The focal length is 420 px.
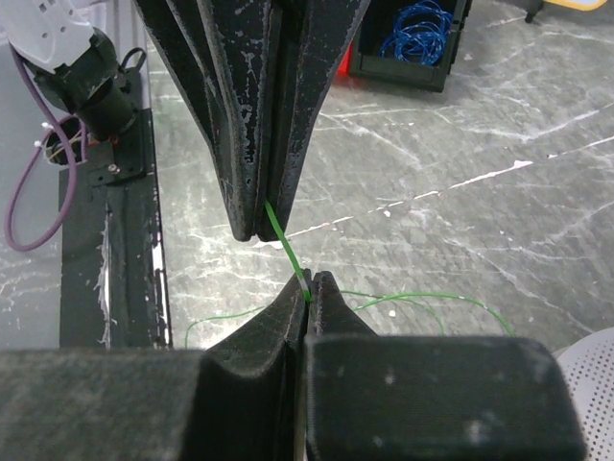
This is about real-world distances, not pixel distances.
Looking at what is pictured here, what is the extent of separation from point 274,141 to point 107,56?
0.470 meters

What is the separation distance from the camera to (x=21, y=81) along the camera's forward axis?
26.03 inches

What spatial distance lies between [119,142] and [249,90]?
533 mm

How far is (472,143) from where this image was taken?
0.480 metres

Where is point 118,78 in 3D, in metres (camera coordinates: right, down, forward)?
(-0.270, -0.218, 0.610)

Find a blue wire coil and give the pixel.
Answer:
(415, 29)

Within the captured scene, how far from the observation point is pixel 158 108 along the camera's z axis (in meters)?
0.592

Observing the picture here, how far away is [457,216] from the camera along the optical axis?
0.444m

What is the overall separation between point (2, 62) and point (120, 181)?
0.364m

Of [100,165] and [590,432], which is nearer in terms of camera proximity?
[590,432]

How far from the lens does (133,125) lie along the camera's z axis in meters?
0.569

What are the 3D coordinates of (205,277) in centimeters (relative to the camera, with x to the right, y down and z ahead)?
(-11.0, 5.1, 46.3)

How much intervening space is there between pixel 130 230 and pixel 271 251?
176 millimetres

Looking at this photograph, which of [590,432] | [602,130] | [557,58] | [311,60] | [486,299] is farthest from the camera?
[557,58]

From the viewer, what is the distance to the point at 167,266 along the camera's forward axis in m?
0.477

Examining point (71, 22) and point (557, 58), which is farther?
point (557, 58)

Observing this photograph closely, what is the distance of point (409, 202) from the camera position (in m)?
0.461

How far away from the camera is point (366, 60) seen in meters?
0.509
